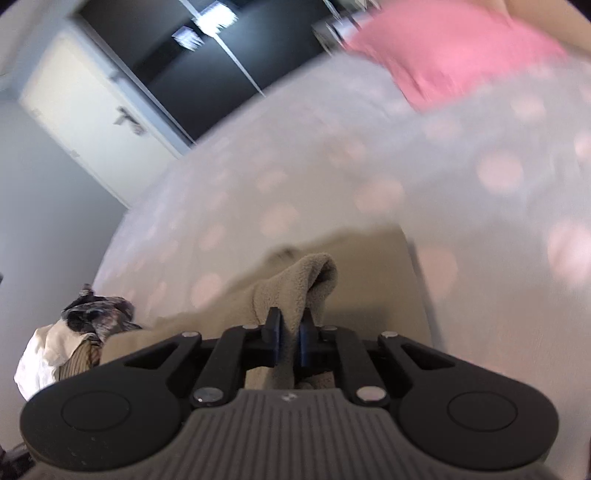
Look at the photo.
Calculate the distance from the spot at pixel (55, 267) to the spot at pixel (420, 148). In centimeters, please. Use a full sentence.
The spot at pixel (420, 148) lies at a distance from the spot at pixel (55, 267) of about 221.5 cm.
What depth does the camera see the spot at pixel (378, 324) at in centimeters? Use a full sentence.
Measured from the camera, the spot at pixel (378, 324) is 19.3 cm away.
Taking the spot at pixel (420, 148) as the reference, how far behind it is the spot at pixel (55, 267) in depth in centimeters? Use a full sentence.
The extra depth of the spot at pixel (55, 267) over the spot at pixel (420, 148) is 106.8 cm.
please estimate depth for the spot at pixel (448, 351)
In centimeters, please. Use a full sentence.
The spot at pixel (448, 351) lies at roughly 21.0 cm from the camera.
how far the spot at pixel (378, 324) from the spot at pixel (448, 351)
In centimeters, please. Use a full sentence.
The spot at pixel (448, 351) lies at a distance from the spot at pixel (378, 324) of about 8.8 cm.
Of the spot at pixel (130, 140) and the spot at pixel (465, 84), which one is farther from the camera? Use a full sentence.
Between the spot at pixel (130, 140) and the spot at pixel (465, 84), the one that lies farther from the camera is the spot at pixel (130, 140).
